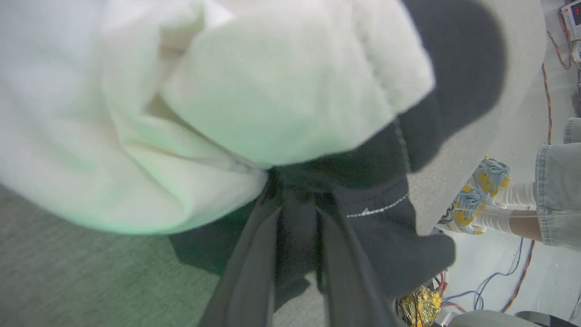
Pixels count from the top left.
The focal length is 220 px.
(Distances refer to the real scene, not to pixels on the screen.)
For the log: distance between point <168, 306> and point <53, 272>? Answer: roughly 1.6 in
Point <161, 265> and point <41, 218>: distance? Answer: roughly 1.6 in
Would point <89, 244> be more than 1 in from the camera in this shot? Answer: yes
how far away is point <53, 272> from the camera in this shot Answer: roughly 2.8 in
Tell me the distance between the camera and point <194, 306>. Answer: roughly 3.6 in
